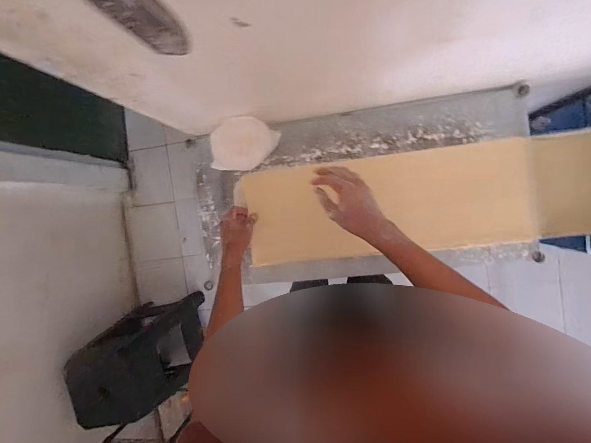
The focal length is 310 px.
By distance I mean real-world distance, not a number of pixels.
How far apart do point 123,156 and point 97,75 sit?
1.302 meters

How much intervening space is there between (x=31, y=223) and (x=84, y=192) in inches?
10.20

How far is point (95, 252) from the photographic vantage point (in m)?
1.500

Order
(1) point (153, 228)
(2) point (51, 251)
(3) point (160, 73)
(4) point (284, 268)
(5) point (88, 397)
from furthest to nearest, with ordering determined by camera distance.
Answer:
(1) point (153, 228) → (2) point (51, 251) → (5) point (88, 397) → (4) point (284, 268) → (3) point (160, 73)

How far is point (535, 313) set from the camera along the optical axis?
1443 mm

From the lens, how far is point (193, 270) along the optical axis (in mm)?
1626

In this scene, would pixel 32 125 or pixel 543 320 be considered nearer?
pixel 32 125

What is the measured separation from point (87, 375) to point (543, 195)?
1.669m

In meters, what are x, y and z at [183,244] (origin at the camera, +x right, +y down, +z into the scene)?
(-0.601, 0.122, 1.634)

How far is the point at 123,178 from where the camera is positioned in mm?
1589

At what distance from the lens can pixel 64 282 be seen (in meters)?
1.370

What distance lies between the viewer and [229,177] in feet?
2.504

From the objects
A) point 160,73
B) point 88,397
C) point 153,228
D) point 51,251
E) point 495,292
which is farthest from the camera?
point 153,228

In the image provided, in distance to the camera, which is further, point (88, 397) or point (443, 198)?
point (88, 397)

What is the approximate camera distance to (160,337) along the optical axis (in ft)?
4.632

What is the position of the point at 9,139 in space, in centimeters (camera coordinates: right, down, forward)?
(-110.5, -31.9, 117.9)

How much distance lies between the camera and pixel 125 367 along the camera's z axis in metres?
1.285

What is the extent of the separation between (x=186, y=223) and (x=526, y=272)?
5.463ft

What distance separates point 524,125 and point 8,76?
1.675 meters

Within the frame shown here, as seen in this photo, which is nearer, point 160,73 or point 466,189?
point 160,73

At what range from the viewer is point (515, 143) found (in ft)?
2.230

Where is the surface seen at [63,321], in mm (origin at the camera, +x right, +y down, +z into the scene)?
(-1022, 438, 1343)

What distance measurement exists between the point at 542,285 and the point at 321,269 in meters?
1.265
